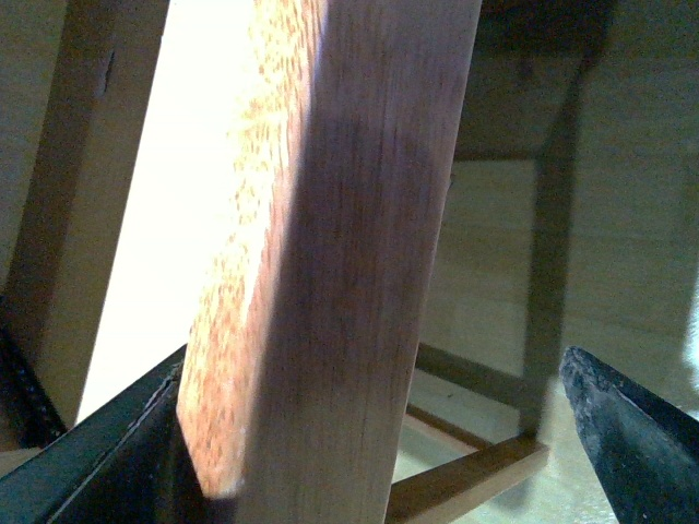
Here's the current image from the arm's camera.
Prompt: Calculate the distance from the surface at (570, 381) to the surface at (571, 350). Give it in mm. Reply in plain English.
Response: That's roughly 8 mm.

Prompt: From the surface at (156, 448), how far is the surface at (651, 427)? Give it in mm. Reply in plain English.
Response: Straight line: 85 mm.

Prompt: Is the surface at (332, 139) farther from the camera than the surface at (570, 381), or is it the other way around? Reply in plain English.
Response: The surface at (570, 381) is deeper.

